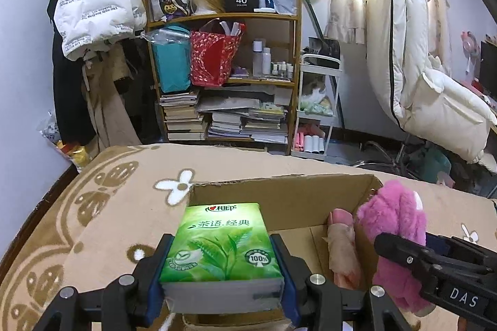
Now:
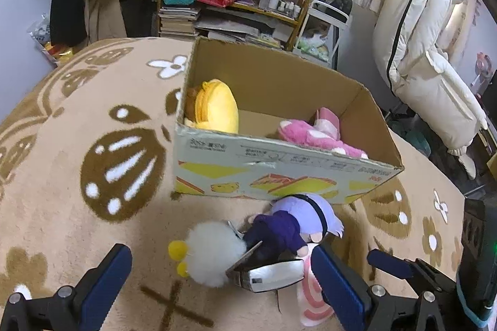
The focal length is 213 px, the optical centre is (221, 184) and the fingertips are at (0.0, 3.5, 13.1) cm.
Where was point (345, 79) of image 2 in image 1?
[353, 178]
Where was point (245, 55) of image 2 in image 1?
[244, 190]
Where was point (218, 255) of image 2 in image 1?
out of view
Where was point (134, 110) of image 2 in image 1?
[149, 250]
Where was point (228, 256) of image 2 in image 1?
out of view
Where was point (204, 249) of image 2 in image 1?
out of view
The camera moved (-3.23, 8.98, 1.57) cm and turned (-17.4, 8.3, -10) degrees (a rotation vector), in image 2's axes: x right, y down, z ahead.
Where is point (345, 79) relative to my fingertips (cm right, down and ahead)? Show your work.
In image 1: (353, 178)
Lens distortion: too large to triangulate
Depth by eye ~ 23.2 cm
Right of the camera ~ 17.2 cm
Down from the camera ~ -14.5 cm
Offset = (right, down, depth) - fingertips = (17.2, -14.5, 23.2) - (0.0, 3.5, 13.1) = (17.2, -18.0, 10.1) cm
Is that point where the fingertips would close? no
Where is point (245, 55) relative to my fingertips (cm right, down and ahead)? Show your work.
In image 1: (244, 190)
Lens distortion: too large to triangulate
Depth by eye ~ 21.7 cm
Right of the camera ~ 2.8 cm
Down from the camera ~ -15.2 cm
Offset = (right, down, depth) - fingertips = (2.8, -15.2, 21.7) - (0.0, 3.5, 13.1) = (2.8, -18.7, 8.6) cm
Is that point where the fingertips would close? no
